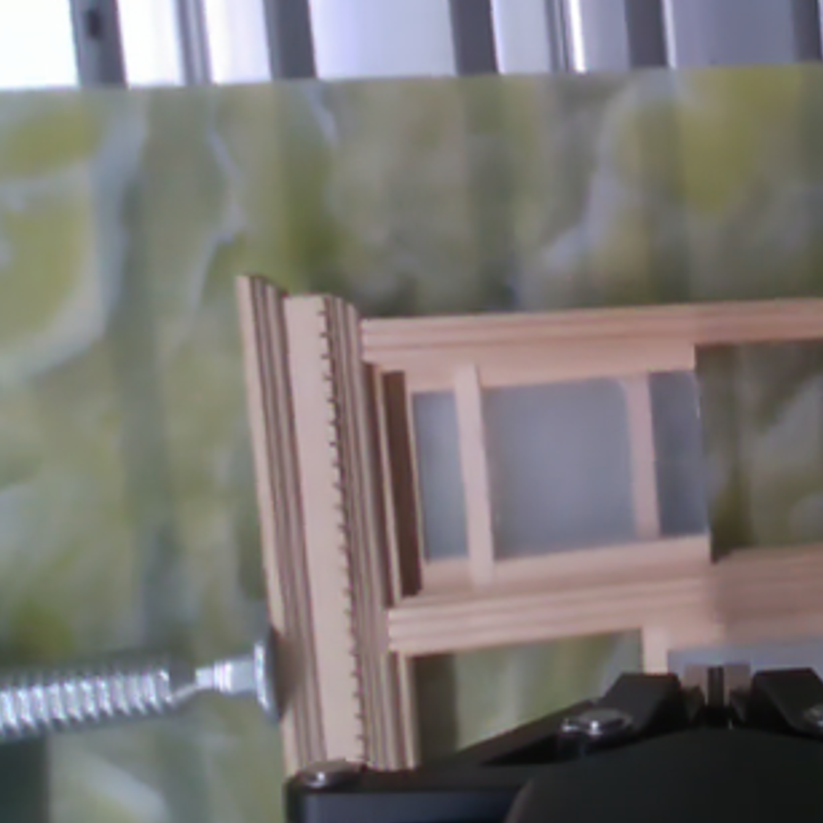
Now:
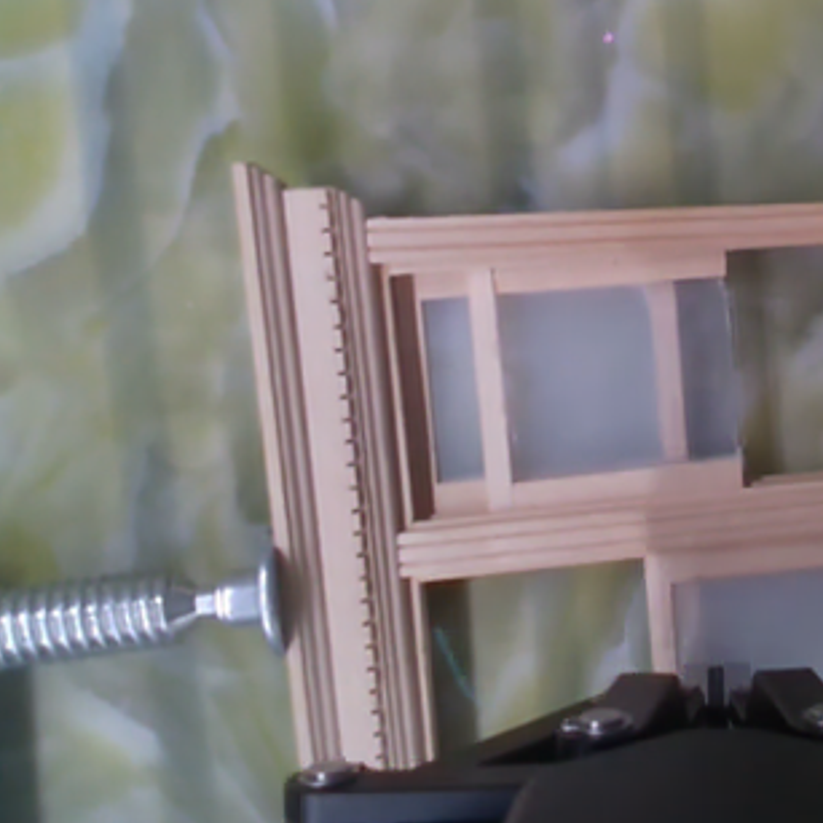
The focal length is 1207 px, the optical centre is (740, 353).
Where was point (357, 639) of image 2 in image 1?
[347, 709]
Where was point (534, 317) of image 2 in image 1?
[517, 408]
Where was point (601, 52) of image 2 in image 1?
[582, 162]
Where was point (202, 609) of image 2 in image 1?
[203, 683]
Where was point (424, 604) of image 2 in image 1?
[411, 676]
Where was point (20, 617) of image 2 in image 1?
[35, 691]
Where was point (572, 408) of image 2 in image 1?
[552, 492]
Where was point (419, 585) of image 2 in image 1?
[406, 658]
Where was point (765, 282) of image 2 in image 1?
[735, 370]
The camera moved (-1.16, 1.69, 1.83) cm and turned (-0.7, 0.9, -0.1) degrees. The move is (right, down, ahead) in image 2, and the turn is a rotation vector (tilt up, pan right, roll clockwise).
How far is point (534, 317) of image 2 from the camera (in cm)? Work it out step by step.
In image 1: (517, 408)
Lens distortion: small
With the camera's turn undone = (517, 408) rotated by (0.7, -0.9, 0.1) degrees = (497, 393)
Disparity in y = 393 - 317 = 76 px
Pixels from centre = 393 - 353 = 40 px
Depth = (focal length * move down - pixels from centre * move ahead) / disparity = (1207 * 1.69 - 40 * 1.83) / 76 = (2039.83 - 73.2) / 76 = 1966.63 / 76 = 25.9 cm
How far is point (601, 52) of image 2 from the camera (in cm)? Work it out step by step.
In image 1: (582, 162)
Lens distortion: small
With the camera's turn undone = (582, 162) rotated by (0.7, -0.9, 0.1) degrees = (563, 146)
Disparity in y = 146 - 52 = 94 px
Pixels from centre = 146 - 353 = -207 px
Depth = (focal length * move down - pixels from centre * move ahead) / disparity = (1207 * 1.69 - (-207) * 1.83) / 94 = (2039.83 - (-378.81)) / 94 = 2418.64 / 94 = 25.7 cm
